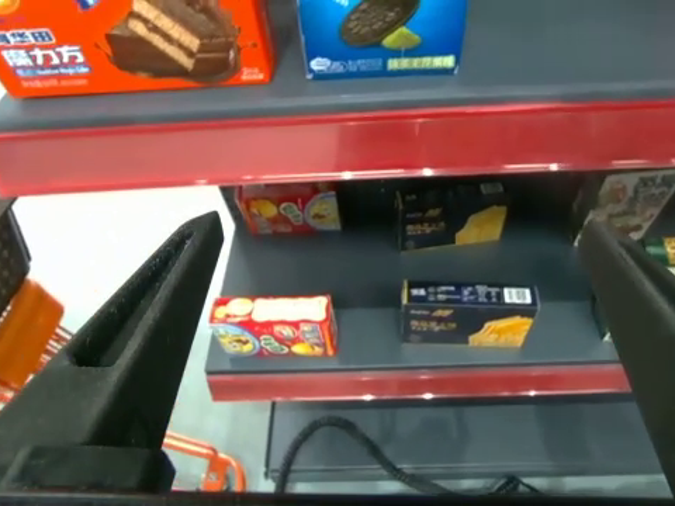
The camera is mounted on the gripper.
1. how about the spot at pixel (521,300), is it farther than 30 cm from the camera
yes
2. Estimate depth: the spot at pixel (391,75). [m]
0.291 m
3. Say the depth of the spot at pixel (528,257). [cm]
67.1 cm
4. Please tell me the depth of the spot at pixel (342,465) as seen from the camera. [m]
0.941 m
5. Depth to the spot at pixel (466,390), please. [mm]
627 mm
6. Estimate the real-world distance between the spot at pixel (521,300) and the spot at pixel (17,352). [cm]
50.6 cm
